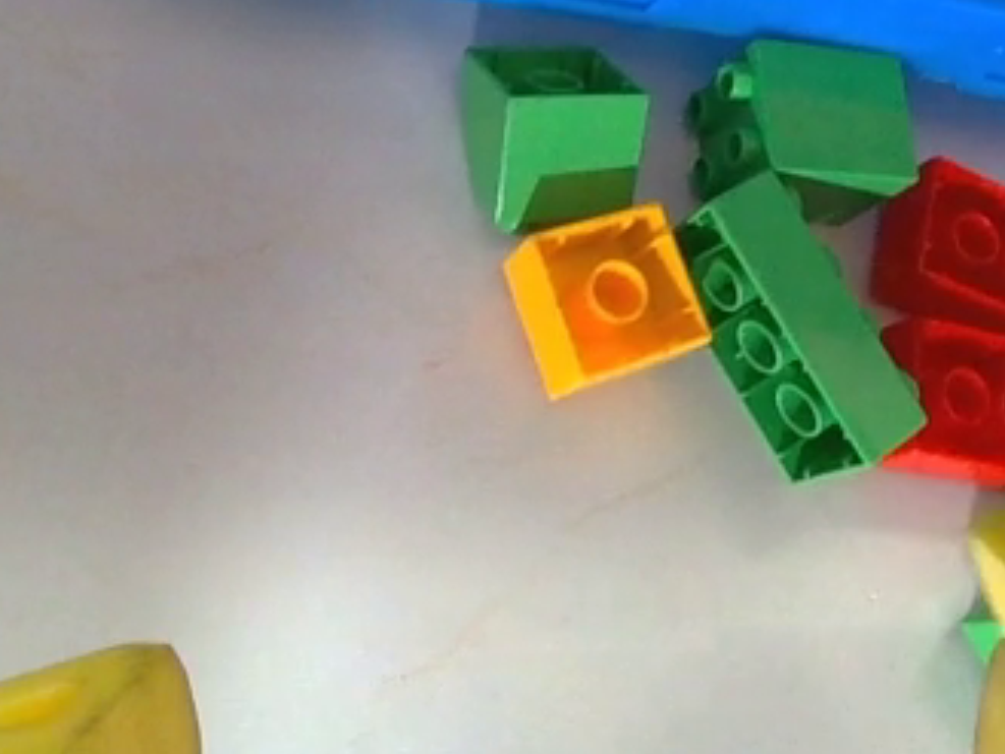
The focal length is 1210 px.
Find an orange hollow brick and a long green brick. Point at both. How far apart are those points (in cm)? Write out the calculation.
Orange hollow brick: at (603, 291), depth ≈ 24.9 cm
Long green brick: at (832, 404), depth ≈ 24.6 cm
Offset across the image ≈ 5.2 cm
Depth offset = 24.9 - 24.6 = 0.3 cm
Total distance = √(offset across the image² + depth offset²) = √(5.2² + 0.3²) = 5.2 cm
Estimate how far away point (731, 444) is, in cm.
27.0
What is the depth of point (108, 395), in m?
0.227
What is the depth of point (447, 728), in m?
0.231
